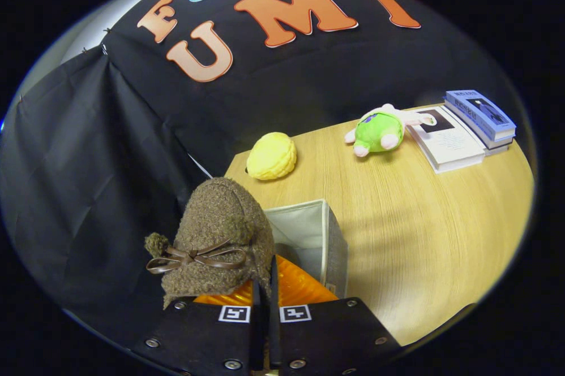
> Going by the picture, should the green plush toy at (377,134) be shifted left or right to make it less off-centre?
left
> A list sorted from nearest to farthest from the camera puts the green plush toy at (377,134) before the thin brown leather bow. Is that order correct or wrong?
wrong
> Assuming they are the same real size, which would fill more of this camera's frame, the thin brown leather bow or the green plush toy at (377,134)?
the thin brown leather bow
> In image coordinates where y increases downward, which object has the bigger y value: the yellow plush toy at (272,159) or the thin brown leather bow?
the thin brown leather bow
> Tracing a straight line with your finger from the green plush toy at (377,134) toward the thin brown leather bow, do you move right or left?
left
